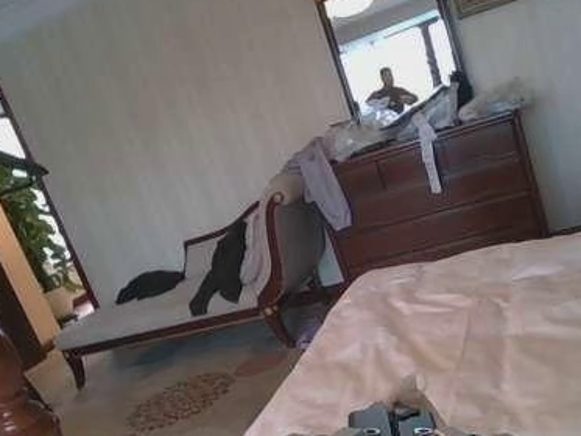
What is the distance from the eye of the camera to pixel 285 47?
3.797 metres

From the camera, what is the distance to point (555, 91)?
331.5 cm

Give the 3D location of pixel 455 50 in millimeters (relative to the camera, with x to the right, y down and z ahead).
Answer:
(924, -931, 3419)

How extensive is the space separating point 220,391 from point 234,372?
22.3cm

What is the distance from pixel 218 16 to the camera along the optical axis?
3.900m

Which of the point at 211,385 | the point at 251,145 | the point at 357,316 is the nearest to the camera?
the point at 357,316

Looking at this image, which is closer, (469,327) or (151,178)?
(469,327)

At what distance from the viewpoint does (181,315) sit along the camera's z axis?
3.629m

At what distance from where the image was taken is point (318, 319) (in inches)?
139.92

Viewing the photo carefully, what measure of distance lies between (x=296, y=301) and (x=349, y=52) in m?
1.628

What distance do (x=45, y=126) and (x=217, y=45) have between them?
1474 mm

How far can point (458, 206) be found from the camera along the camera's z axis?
3.177m

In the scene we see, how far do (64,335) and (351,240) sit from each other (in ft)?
6.572

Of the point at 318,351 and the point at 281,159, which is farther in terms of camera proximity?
the point at 281,159

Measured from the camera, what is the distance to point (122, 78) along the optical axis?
4.248 metres

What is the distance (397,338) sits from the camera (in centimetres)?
133.1

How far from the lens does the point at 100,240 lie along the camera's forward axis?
4652mm

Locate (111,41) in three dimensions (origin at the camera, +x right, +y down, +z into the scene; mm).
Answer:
(-1141, -1132, 4204)

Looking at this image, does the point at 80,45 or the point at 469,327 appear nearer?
the point at 469,327

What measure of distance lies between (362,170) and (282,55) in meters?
0.979

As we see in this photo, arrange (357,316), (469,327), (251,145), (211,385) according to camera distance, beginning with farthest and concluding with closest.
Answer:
(251,145) > (211,385) > (357,316) > (469,327)

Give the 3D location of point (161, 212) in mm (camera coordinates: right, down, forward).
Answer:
(-890, -29, 4403)

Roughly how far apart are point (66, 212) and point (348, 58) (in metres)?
2.417
